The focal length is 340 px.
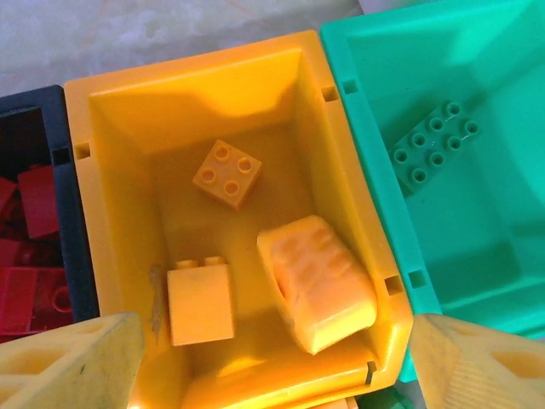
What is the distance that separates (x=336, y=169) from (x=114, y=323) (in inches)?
4.29

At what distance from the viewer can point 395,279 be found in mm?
139

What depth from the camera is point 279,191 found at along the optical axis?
0.723 feet

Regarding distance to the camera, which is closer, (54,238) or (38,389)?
(38,389)

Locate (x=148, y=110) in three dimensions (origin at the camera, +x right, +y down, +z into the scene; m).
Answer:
(-0.064, -0.048, 0.171)

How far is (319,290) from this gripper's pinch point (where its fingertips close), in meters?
0.050

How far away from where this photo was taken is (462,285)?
0.214m

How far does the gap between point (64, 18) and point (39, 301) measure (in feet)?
0.661

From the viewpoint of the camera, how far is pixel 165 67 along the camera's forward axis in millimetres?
153

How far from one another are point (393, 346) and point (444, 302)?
0.283 ft

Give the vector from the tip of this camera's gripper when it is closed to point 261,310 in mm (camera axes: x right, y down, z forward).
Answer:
(-8, 36, 111)

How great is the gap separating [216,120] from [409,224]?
0.405 feet

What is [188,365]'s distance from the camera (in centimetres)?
19.0

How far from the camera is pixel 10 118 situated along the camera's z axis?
15.0 cm

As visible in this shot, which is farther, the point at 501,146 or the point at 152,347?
the point at 501,146

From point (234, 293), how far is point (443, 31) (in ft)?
0.614

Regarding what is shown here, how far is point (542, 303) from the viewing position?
6.91 inches

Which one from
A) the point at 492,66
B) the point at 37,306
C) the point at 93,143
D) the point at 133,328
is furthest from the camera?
the point at 492,66

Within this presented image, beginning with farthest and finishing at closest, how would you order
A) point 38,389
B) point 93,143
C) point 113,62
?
point 113,62 → point 93,143 → point 38,389

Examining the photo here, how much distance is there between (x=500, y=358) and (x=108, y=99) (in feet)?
0.556

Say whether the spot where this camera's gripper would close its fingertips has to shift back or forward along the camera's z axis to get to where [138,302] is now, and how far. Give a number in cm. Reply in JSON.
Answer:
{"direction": "forward", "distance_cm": 5.1}

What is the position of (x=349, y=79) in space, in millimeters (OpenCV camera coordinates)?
(35, -57, 153)

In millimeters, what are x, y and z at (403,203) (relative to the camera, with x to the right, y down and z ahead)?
(56, 0, 143)

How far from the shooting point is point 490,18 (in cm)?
17.2

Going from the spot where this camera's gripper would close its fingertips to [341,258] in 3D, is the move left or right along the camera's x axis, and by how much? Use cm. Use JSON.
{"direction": "right", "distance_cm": 2.9}

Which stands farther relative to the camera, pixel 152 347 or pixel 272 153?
pixel 272 153

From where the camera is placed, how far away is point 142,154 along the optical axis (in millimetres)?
207
